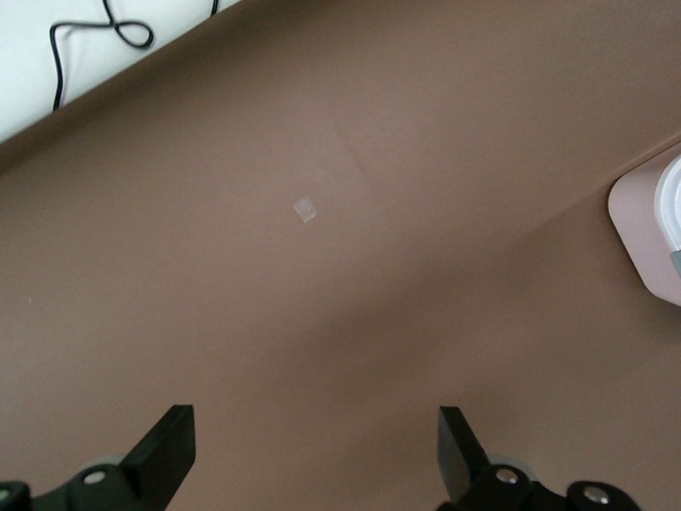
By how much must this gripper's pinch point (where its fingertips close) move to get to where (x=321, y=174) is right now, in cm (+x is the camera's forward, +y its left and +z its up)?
(34.8, 1.7, 16.9)

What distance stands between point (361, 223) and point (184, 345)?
11.27 inches

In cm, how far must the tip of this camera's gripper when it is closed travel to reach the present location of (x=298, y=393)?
41.6

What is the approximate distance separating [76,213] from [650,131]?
733 millimetres

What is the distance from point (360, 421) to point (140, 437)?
0.977 ft

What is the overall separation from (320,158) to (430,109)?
0.146m

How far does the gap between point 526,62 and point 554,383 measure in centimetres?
41.4

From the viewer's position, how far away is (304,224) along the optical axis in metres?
0.521

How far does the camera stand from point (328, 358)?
0.554 metres

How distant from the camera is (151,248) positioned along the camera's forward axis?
20.71 inches

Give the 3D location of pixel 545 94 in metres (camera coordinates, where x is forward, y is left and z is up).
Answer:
(0.503, -0.248, 0.204)

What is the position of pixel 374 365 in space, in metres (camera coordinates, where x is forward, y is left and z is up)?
(0.556, -0.041, -0.142)

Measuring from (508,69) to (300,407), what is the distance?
1.662 feet

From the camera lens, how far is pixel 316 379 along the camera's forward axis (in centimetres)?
55.8

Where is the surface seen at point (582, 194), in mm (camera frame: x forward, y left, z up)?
(520, -303, 84)

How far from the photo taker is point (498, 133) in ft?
1.701

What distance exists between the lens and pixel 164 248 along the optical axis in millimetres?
526

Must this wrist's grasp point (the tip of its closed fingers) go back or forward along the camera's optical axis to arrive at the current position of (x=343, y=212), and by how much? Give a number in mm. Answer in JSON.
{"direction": "forward", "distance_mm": 355}

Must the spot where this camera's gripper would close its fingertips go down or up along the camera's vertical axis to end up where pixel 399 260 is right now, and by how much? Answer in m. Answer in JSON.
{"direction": "up", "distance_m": 0.062}

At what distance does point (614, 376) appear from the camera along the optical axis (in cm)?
54.6

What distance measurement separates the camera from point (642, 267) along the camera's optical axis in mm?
515

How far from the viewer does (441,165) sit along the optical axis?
51.3 centimetres
